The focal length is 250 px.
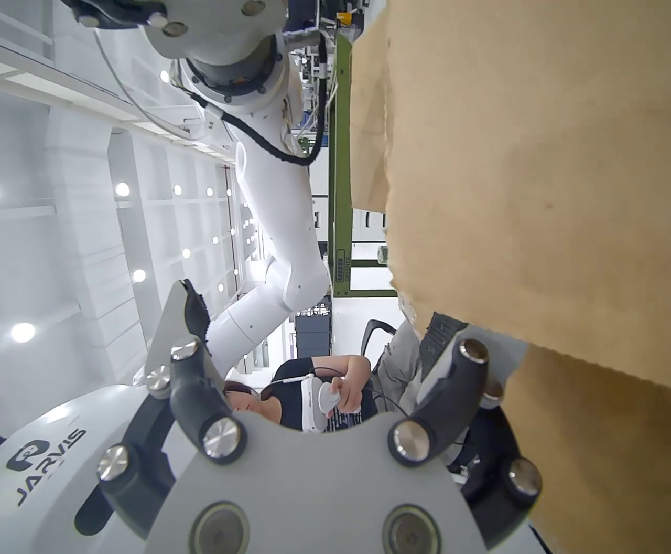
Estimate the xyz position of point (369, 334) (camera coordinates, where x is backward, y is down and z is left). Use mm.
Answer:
(-1056, 290, -188)

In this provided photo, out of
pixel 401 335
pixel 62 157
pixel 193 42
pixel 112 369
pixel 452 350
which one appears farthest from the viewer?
pixel 112 369

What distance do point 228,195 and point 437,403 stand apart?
821.7 centimetres

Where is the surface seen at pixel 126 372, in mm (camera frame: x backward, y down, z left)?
(-4477, 1975, 3701)

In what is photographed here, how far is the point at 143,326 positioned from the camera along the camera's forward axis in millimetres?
4965

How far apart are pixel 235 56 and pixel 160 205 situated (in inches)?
234.07

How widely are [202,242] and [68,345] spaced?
11.193 ft

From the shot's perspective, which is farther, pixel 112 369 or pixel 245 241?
pixel 245 241

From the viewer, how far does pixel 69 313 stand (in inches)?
137.85

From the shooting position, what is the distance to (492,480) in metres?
0.060

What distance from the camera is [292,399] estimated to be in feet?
2.620

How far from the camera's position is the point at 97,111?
360.3 centimetres

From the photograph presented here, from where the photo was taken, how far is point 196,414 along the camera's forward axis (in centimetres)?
6.3

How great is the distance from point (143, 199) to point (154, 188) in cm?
45.8

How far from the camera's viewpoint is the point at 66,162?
3.260m

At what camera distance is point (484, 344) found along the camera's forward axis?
75mm

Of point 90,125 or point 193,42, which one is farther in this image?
point 90,125

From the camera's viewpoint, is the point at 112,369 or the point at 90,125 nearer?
the point at 90,125

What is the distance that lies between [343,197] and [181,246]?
595.2cm

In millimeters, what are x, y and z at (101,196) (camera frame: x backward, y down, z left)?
(-3842, -1130, 3585)

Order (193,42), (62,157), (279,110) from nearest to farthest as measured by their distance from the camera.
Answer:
(193,42) → (279,110) → (62,157)

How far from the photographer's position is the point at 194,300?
0.342 feet

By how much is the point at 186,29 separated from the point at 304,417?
31.89 inches
